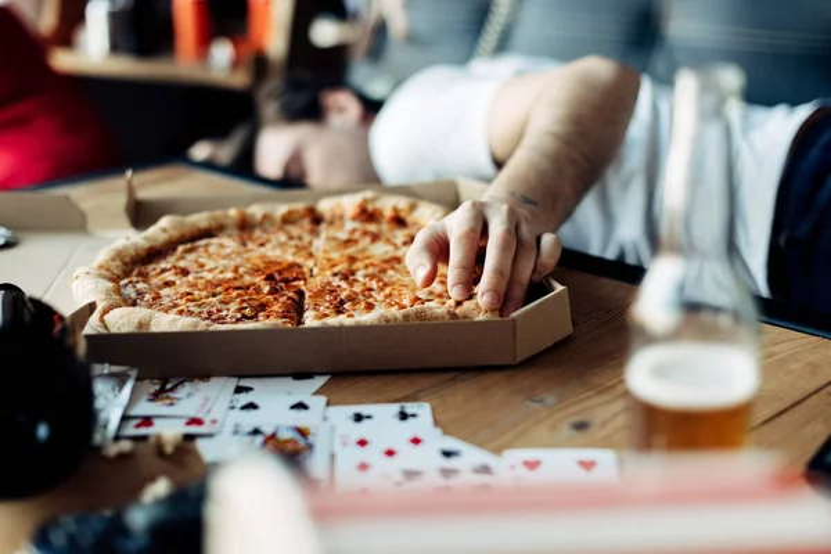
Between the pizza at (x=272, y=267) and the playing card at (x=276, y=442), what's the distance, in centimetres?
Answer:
29.2 centimetres
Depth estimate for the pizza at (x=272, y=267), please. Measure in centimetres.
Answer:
118.1 centimetres
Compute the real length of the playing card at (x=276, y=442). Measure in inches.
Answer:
3.3 inches
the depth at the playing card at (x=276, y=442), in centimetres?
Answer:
91.2 centimetres
